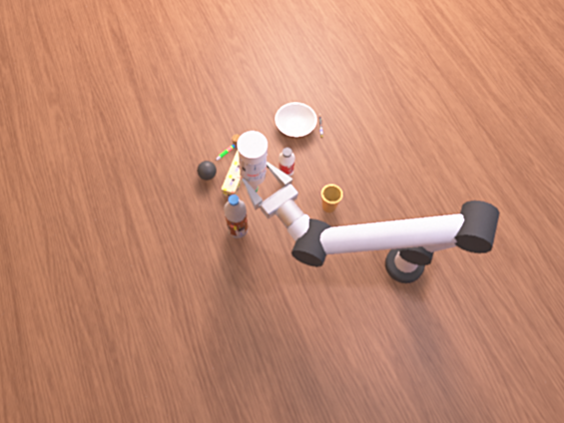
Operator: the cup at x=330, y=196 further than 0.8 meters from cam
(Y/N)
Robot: Y
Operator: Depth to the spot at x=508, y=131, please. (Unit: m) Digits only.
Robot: 1.82
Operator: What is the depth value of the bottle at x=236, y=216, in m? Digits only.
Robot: 1.48
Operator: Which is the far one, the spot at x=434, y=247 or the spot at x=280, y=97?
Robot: spot at x=280, y=97
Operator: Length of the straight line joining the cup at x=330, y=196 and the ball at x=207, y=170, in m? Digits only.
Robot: 0.42
